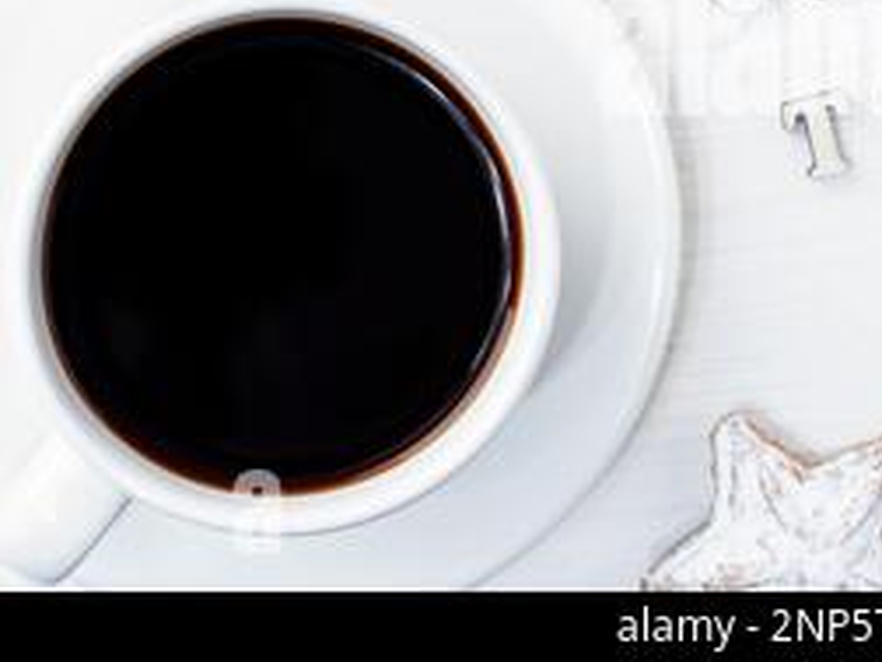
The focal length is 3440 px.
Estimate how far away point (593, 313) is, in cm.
56.6
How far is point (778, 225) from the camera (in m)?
0.592
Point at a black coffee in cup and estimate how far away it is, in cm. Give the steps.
Position in the image: (281, 253)
Edges: (61, 359), (495, 148)
Size in pixels = √((495 - 61)² + (359 - 148)²) = 483 px
Physical size ≈ 7.7 cm
Depth = focal length × physical size / size in pixels = 3440 × 7.7 / 483 = 54.8 cm
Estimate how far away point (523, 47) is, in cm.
56.2
